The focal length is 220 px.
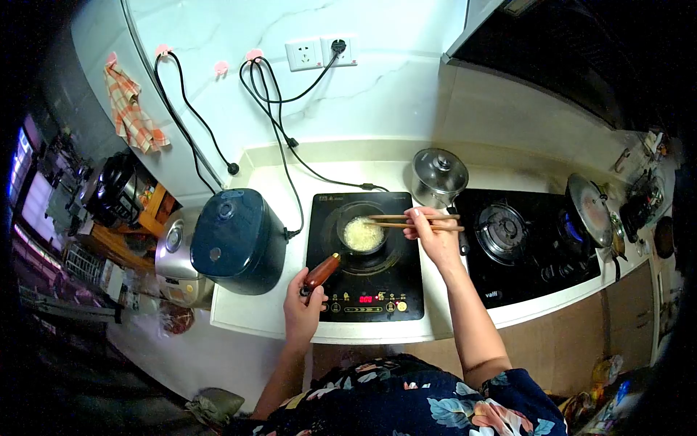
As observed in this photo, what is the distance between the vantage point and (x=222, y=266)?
408 millimetres

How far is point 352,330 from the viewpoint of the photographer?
0.493 m

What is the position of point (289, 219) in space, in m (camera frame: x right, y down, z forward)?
(-0.173, 0.000, 0.641)

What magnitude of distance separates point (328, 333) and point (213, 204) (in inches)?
16.62

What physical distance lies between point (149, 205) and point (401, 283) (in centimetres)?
81.3

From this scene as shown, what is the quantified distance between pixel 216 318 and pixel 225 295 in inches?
3.23

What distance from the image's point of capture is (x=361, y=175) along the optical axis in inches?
28.06

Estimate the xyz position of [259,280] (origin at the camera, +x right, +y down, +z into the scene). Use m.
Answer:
(-0.207, 0.140, 0.473)

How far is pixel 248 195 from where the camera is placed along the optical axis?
0.488 metres

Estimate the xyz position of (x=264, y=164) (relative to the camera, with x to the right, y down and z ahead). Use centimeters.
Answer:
(-31.1, -20.3, 76.2)

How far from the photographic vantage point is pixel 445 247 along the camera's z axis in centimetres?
34.6

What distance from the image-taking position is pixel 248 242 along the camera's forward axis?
434 mm

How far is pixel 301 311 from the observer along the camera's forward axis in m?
0.377

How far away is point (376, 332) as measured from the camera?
481 millimetres

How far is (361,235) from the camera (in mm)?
541
